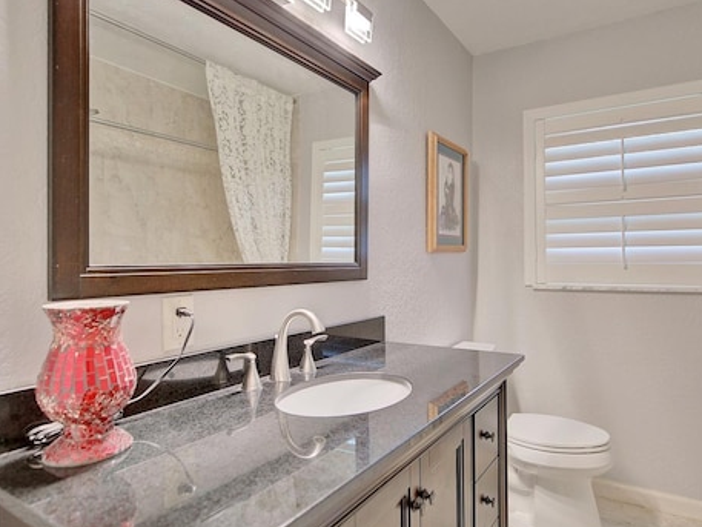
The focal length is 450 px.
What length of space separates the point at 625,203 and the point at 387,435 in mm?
1962

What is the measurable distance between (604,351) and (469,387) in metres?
1.52

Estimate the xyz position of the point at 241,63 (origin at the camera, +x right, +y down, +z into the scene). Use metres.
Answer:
(-0.29, -0.54, 1.25)

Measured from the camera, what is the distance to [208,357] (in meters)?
1.12

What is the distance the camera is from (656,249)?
82.7 inches

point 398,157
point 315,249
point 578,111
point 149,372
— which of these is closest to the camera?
point 149,372

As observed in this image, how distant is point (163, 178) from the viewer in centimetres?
106

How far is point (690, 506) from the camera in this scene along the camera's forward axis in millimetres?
2029

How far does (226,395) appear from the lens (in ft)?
3.66

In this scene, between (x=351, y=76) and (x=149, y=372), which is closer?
(x=149, y=372)

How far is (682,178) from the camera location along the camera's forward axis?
2029 mm

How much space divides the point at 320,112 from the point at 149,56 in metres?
0.58

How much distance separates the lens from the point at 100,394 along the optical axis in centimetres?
75

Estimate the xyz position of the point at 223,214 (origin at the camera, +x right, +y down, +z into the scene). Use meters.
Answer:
(-0.32, -0.13, 1.20)

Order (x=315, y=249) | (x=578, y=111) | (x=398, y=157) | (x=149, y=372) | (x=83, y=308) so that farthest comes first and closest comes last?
(x=578, y=111) → (x=398, y=157) → (x=315, y=249) → (x=149, y=372) → (x=83, y=308)

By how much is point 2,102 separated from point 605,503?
9.05 feet

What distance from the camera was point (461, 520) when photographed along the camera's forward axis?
1.19m

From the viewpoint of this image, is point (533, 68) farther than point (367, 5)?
Yes

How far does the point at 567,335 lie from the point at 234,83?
2.05 metres

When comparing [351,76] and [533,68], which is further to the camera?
[533,68]

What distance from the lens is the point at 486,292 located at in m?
2.63

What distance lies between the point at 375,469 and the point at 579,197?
206 centimetres

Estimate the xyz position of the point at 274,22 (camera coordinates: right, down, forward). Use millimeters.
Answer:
(-214, -688, 1307)
